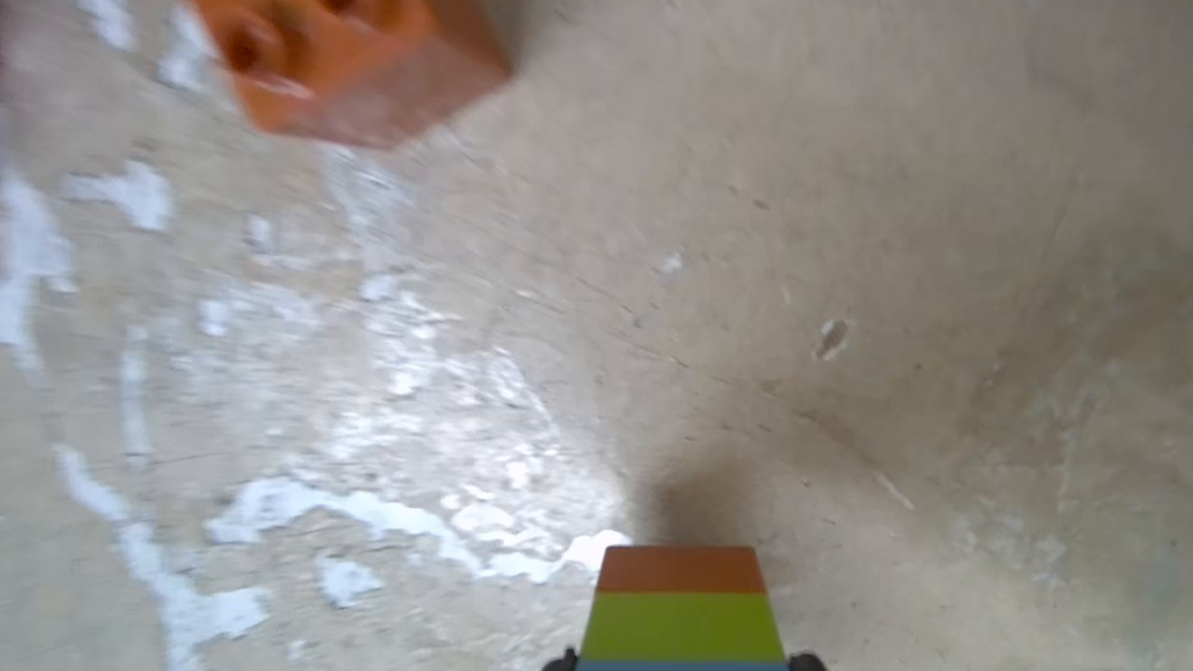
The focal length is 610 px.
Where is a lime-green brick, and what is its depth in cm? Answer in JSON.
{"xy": [637, 626], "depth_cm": 9.7}
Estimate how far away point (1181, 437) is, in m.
0.134
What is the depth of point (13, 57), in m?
0.128
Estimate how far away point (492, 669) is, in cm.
15.3
